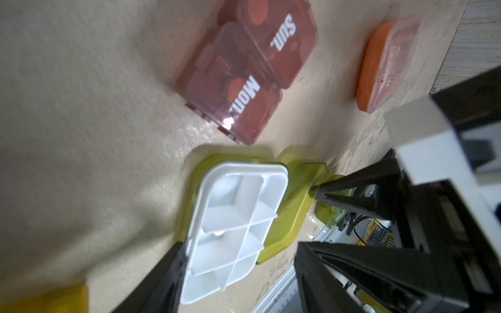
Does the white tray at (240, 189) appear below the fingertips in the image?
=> No.
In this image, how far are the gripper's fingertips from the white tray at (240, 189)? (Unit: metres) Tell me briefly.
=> Measured from the fingertips, the white tray at (240, 189) is 0.032 metres away.
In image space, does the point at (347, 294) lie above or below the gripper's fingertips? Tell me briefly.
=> In the picture, the point at (347, 294) is below the gripper's fingertips.
